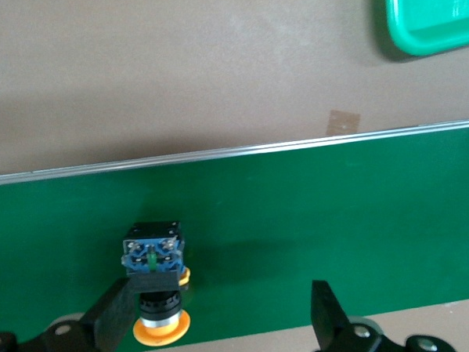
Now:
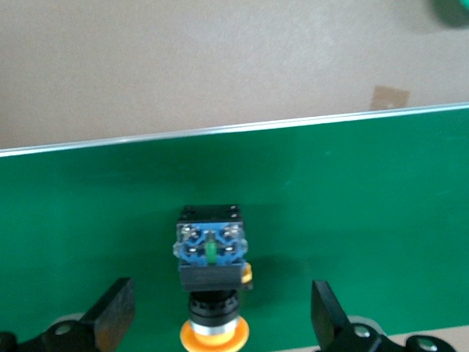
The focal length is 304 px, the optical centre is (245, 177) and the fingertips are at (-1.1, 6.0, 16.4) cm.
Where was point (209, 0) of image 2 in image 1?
[186, 42]
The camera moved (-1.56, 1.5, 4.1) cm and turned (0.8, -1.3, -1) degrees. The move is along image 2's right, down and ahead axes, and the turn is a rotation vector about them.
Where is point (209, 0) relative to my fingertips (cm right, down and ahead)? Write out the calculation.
Match in image 1: (186, 42)
Lens distortion: small
Without the rotation = (186, 42) rotated by (-0.8, 1.3, 1) degrees = (196, 47)
Shift in y = 47 - 0 = 47 px
Pixels from centre = 47 - 177 = -130 px
Depth = (focal length × move down - pixels from centre × move ahead) / shift = (304 × 1.5 - (-130) × 4.1) / 47 = (456 - (-533)) / 47 = 989 / 47 = 21.0 cm
Right of the camera ≈ -2.5 cm
Down from the camera ≈ -12.4 cm
Offset = (right, down, depth) - fingertips = (-2.5, -12.4, 21.0) - (-1.1, 6.0, 16.4) = (-1.4, -18.4, 4.6) cm
Is that point where the fingertips would close? no
